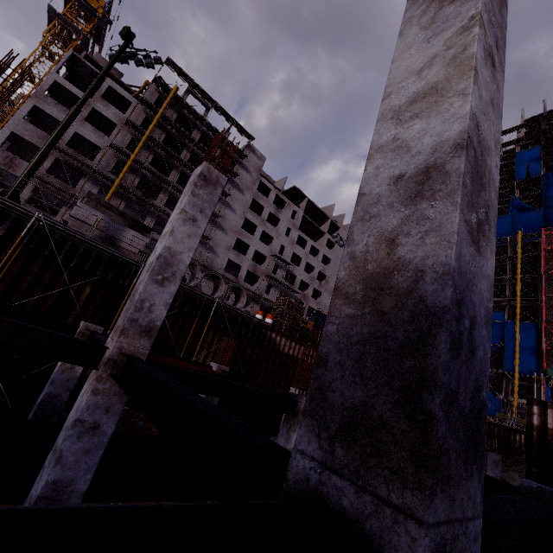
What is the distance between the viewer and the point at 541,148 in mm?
57250

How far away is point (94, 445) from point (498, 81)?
6.55 metres

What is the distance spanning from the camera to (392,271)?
1.37 meters

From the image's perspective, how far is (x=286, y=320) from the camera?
65.9ft

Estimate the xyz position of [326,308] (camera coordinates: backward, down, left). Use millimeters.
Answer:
(-58812, 6708, -10568)

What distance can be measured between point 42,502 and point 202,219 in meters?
5.18

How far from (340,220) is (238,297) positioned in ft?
170

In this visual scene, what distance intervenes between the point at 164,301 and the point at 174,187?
3747cm

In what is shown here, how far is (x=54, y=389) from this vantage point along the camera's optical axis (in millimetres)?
7988

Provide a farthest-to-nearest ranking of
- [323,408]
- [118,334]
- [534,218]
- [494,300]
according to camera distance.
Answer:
[534,218]
[494,300]
[118,334]
[323,408]

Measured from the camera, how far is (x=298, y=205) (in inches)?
2303

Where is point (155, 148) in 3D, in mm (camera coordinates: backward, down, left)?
(-38000, -17634, 16684)

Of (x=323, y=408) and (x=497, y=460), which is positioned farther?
(x=497, y=460)

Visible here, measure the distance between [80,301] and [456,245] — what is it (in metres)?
14.4

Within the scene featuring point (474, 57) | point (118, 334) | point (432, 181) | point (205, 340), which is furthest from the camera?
point (205, 340)

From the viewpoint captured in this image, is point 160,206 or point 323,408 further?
point 160,206

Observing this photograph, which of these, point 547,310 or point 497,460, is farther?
point 547,310

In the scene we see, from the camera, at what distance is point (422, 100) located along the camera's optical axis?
1.77 metres

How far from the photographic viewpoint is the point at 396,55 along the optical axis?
7.37 feet

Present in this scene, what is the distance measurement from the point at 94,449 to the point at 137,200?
37446 mm

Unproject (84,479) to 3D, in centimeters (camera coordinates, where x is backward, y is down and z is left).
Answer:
(-431, 316, 300)

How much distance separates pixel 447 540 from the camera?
37.9 inches

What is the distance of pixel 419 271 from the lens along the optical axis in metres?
1.26
